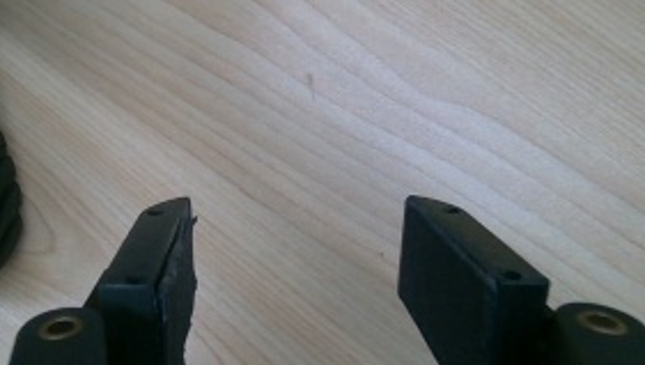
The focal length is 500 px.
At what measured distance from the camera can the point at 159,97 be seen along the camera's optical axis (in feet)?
0.579

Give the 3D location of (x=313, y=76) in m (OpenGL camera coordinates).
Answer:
(-0.004, 0.038, -0.184)

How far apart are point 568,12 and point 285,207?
0.128 meters

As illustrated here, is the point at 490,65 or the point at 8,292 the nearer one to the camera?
the point at 8,292

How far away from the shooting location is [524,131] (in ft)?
0.620

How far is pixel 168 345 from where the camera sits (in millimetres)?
71

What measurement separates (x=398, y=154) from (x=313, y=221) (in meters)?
0.039

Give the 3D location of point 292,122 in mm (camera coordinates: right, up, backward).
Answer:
(-11, 21, -180)

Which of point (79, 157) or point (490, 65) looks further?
point (490, 65)

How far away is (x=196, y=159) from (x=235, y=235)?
3.0cm

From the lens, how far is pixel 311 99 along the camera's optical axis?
0.599ft

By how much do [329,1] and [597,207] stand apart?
12.0 centimetres

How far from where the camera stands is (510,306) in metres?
0.074

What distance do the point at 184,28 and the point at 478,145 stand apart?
115 millimetres

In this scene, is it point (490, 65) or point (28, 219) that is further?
point (490, 65)

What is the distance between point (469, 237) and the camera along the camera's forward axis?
8.7 centimetres

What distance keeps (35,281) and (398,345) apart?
12.5 centimetres

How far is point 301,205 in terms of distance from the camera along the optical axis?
17.5 centimetres

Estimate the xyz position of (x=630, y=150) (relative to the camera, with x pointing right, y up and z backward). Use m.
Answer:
(0.108, 0.011, -0.192)

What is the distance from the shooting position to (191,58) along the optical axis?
18.1cm

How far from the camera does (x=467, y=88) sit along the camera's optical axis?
190 mm
